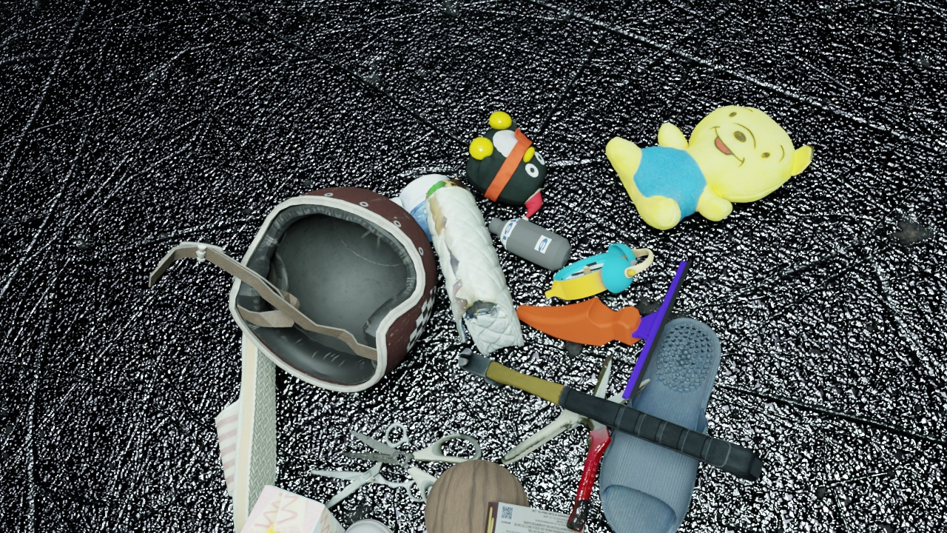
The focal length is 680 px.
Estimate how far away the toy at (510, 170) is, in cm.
89.7
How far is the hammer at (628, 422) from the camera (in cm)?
69.4
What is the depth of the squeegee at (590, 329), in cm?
80.7
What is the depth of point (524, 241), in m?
0.854
